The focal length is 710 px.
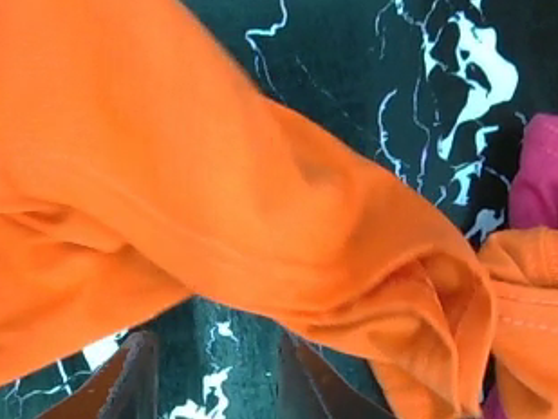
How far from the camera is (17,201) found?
0.753ft

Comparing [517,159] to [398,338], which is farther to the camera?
[517,159]

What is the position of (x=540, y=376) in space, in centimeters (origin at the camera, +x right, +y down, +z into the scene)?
(8.0, 5.1, 22.0)

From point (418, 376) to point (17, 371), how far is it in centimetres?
13.7

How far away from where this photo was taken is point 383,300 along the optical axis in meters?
0.233

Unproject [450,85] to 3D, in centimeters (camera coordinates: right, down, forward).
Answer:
(6.7, -4.9, 29.1)

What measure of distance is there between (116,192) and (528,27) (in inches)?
7.25

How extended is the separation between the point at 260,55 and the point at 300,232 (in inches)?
3.11

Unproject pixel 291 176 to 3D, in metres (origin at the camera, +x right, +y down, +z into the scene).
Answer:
(0.004, -0.010, 0.229)

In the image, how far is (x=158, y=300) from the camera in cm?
24.8

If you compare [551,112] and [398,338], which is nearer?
[398,338]

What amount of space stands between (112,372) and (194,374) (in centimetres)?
14.1

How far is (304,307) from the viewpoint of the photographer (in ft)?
0.773

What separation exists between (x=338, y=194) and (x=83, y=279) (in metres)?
0.093

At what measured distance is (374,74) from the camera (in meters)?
0.284

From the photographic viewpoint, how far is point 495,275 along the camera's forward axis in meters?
0.228

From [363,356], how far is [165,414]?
0.246 feet

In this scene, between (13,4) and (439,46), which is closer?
(13,4)

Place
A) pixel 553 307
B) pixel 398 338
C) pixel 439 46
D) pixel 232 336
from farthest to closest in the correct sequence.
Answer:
pixel 439 46, pixel 232 336, pixel 398 338, pixel 553 307

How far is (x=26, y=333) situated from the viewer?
23.7 cm

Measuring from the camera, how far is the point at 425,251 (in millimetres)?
227

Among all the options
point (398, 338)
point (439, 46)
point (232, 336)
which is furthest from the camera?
point (439, 46)

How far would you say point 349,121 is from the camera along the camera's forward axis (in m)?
0.279
